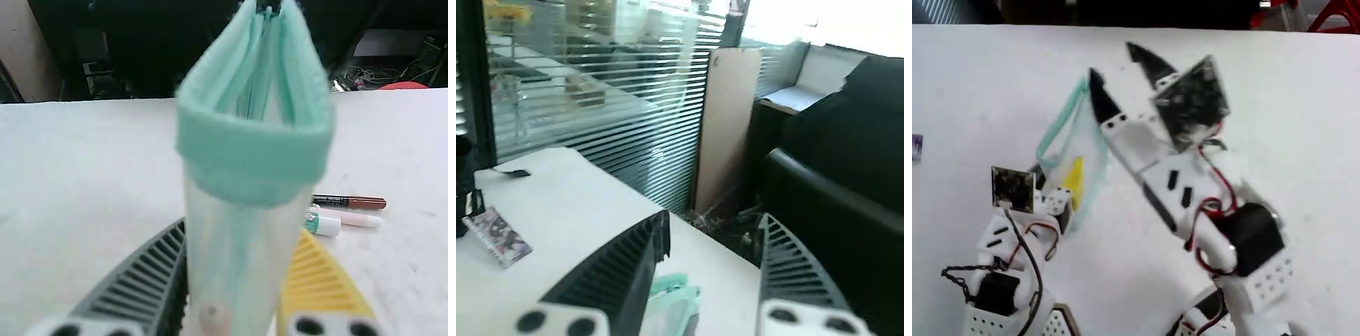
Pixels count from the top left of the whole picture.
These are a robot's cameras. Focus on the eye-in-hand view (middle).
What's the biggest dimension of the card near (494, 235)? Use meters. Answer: My estimate is 0.094 m.
